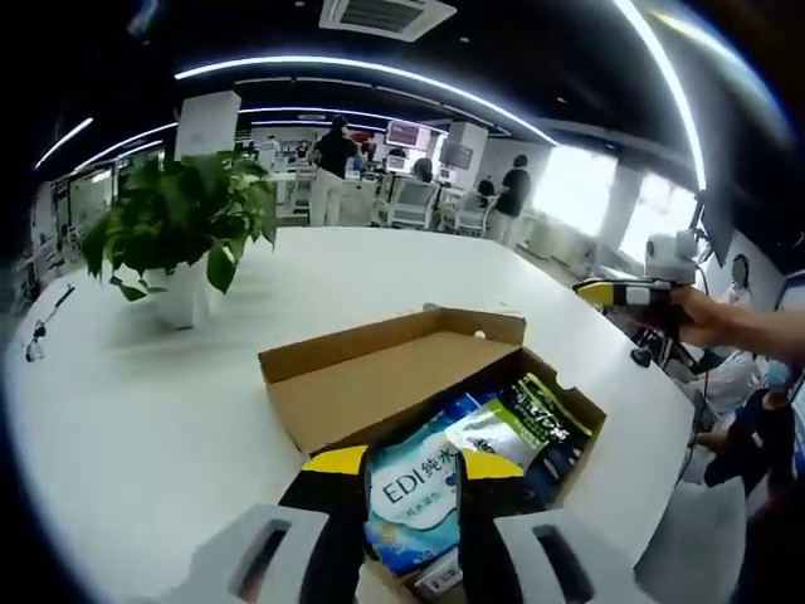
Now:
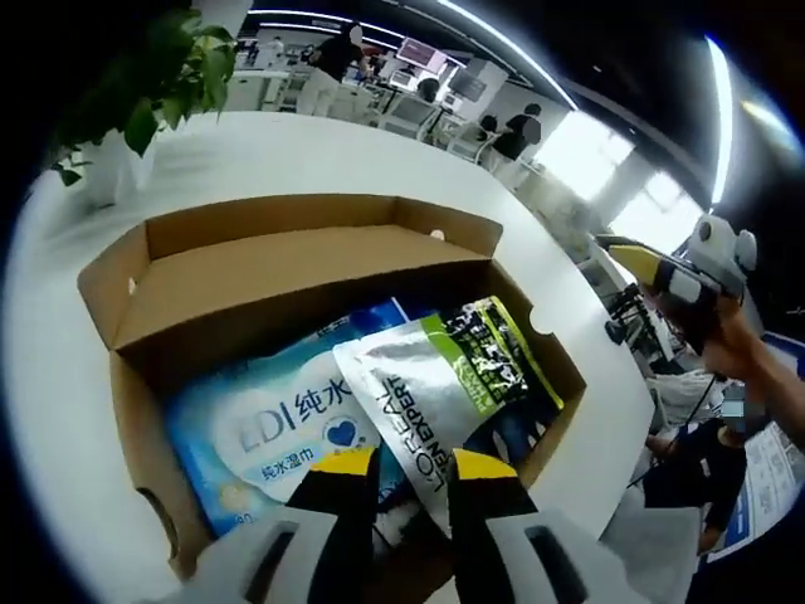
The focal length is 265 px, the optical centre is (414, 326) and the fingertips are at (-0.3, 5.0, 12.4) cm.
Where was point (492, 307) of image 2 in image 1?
[529, 381]
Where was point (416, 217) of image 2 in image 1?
[460, 322]
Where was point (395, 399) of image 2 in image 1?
[483, 452]
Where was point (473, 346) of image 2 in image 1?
[522, 411]
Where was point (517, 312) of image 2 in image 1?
[547, 379]
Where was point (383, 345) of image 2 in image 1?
[470, 423]
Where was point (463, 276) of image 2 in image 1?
[506, 363]
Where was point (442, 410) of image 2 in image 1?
[511, 453]
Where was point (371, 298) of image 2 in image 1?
[454, 396]
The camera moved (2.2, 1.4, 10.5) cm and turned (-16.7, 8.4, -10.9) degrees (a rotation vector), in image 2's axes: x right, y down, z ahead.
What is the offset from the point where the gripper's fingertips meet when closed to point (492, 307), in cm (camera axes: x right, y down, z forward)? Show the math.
Match in image 1: (529, 381)
Lens distortion: too large to triangulate
Estimated depth: about 20.9 cm
Right of the camera: about 6.4 cm
Down from the camera: about -1.6 cm
From the fingertips = (right, down, depth) - fingertips = (6.4, -1.6, 20.9) - (-0.3, 5.0, 12.4) = (6.7, -6.6, 8.5) cm
If I closed now, would that point be between the fingertips? no
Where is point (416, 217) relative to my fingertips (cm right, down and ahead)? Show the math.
Match in image 1: (460, 322)
Lens distortion: too large to triangulate
Estimated depth: about 30.0 cm
Right of the camera: about 0.3 cm
Down from the camera: about -13.2 cm
From the fingertips = (right, down, depth) - fingertips = (0.3, -13.2, 30.0) - (-0.3, 5.0, 12.4) = (0.6, -18.2, 17.6) cm
If I closed now, would that point be between the fingertips? no
